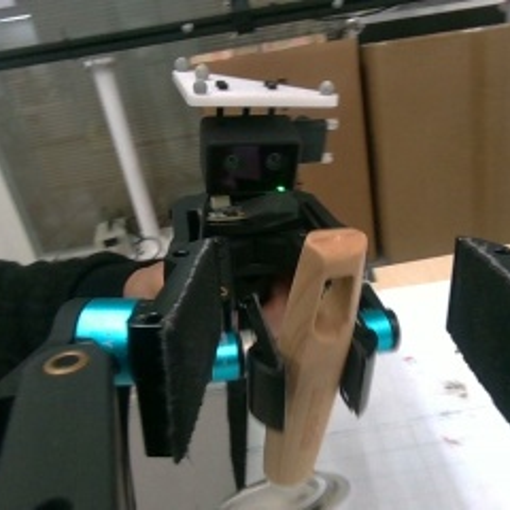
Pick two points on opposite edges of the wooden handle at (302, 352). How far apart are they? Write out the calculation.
Actual size ≈ 1.9 cm
Endpoints: (279, 346), (342, 364)
Apparent size = √((342 - 279)² + (364 - 346)²) = 66 px
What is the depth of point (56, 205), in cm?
216.6
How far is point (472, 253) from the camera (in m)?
0.091
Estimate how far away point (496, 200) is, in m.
1.829
